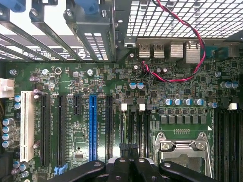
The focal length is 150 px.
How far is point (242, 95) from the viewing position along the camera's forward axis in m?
0.203

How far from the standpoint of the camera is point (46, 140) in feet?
0.624

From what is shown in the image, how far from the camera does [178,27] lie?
140mm

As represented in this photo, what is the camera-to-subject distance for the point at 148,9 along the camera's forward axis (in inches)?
4.32

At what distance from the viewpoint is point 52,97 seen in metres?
0.196

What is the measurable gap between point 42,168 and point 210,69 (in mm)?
262

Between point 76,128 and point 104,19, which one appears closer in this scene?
point 104,19

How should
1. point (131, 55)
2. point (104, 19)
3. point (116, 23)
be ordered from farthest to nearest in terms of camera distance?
1. point (131, 55)
2. point (116, 23)
3. point (104, 19)

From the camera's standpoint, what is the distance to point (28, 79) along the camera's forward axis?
0.642ft

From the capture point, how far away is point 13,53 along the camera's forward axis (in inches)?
6.15

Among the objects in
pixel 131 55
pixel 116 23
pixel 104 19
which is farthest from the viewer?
pixel 131 55

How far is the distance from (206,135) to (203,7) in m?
0.162

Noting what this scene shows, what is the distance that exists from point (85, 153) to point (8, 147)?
10.0 centimetres

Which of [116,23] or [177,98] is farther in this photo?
[177,98]

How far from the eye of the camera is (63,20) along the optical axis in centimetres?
9.3

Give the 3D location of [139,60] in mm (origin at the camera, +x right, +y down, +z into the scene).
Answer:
(24, -43, 198)

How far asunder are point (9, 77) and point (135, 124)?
17.7cm

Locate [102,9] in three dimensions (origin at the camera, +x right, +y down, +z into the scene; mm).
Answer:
(-11, -48, 87)

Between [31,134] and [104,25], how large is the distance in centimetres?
17.0

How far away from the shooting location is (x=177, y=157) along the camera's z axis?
0.195 meters

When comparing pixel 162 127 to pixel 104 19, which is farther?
pixel 162 127

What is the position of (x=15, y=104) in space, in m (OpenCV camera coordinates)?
(-0.133, 0.014, 0.187)

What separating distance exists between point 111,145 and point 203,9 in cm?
17.3
